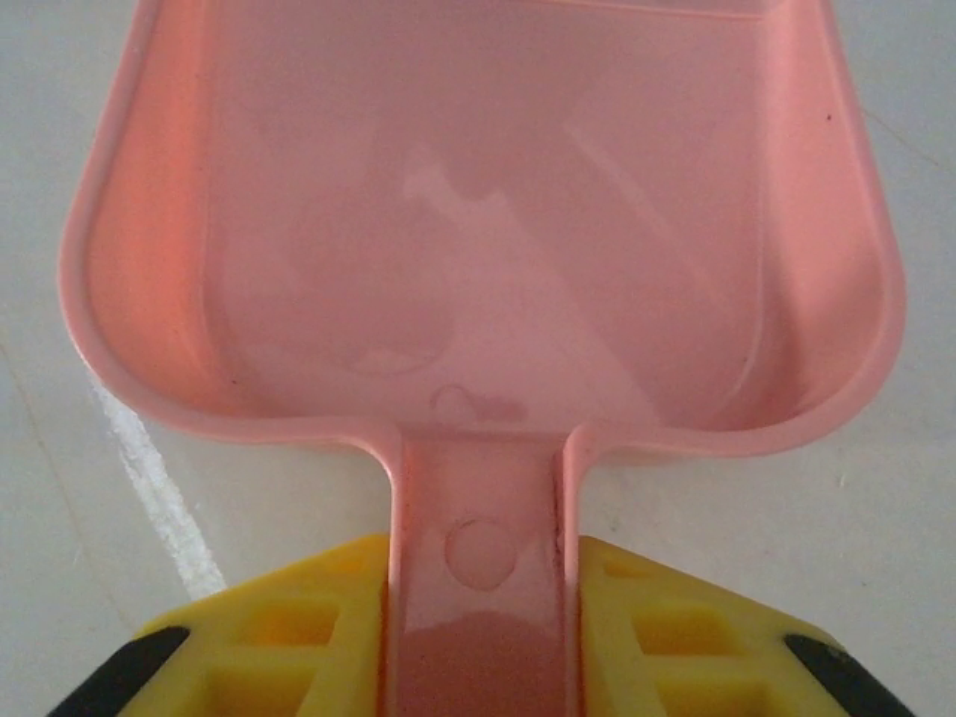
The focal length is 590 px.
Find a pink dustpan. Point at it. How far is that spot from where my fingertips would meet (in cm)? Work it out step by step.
Where the fingertips would meet: at (483, 568), depth ~ 9.4 cm
Pink dustpan: at (478, 224), depth ~ 13.2 cm
Forward = object depth - fingertip depth = 13.2 - 9.4 = 3.8 cm
Right of the fingertips ~ -0.1 cm
Down from the fingertips ~ -6.4 cm
Distance = sqrt(forward**2 + right**2 + down**2) = sqrt(3.8**2 + (-0.1)**2 + (-6.4)**2) = 7.4 cm
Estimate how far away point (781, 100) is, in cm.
13.8
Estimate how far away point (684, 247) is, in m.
0.133
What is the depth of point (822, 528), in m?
0.122
